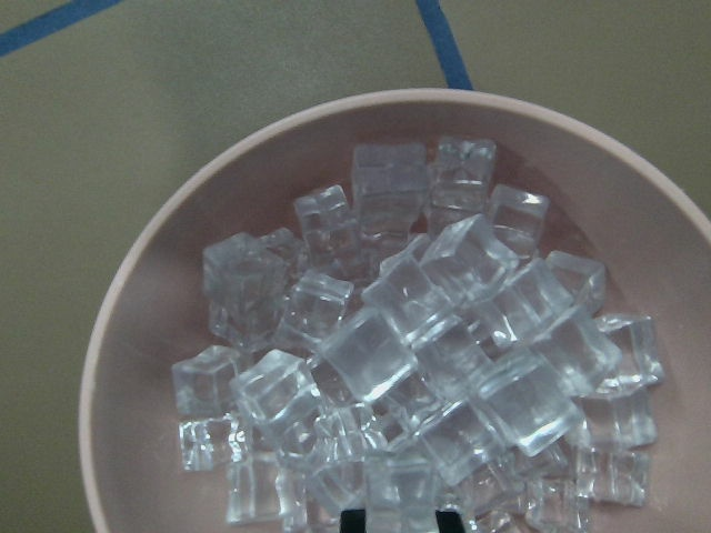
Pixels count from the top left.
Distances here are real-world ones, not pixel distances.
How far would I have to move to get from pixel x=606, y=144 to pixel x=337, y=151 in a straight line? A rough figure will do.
~8 centimeters.

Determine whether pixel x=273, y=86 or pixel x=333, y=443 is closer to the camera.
Pixel x=333, y=443.

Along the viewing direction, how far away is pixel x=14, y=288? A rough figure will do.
~26 centimeters.

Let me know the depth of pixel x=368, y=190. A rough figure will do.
~18 centimeters.

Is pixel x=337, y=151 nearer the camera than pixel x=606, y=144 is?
No.

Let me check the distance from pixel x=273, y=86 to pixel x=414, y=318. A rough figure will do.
~13 centimeters.

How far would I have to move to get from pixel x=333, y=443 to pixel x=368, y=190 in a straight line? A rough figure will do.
~9 centimeters.

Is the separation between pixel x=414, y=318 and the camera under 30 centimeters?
Yes.

